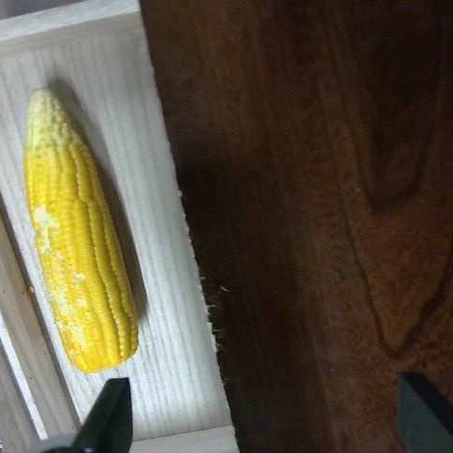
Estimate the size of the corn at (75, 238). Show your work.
Real size ≈ 18.0 cm
Edges: (39, 90), (107, 367)
Size in pixels = √((107 − 39)² + (367 − 90)²) = 285 px
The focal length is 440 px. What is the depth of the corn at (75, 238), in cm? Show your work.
Distance from the camera = focal length × real size ÷ size in pixels = 440 × 18.0 ÷ 285 = 27.8 cm
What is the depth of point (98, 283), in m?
0.27
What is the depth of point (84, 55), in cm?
27.2
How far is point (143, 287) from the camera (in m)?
0.32
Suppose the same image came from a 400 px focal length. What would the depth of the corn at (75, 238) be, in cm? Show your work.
Distance from the camera = focal length × real size ÷ size in pixels = 400 × 18.0 ÷ 285 = 25.3 cm
